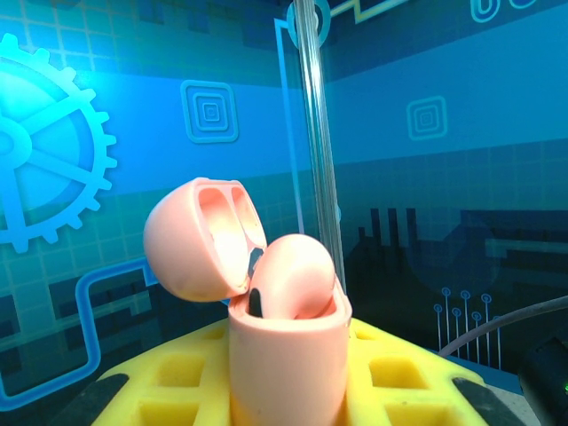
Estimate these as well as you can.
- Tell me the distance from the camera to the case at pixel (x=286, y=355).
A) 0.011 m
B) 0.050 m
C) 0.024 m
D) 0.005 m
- B)
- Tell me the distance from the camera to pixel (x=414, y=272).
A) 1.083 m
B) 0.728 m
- B)
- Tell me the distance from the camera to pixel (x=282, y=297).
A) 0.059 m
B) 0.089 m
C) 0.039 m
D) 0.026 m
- A)
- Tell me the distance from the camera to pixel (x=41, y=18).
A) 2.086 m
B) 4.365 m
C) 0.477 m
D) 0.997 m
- C)
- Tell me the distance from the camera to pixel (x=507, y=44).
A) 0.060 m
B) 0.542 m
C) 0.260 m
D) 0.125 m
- B)
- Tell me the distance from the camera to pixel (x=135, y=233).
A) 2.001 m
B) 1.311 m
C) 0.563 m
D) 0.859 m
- C)
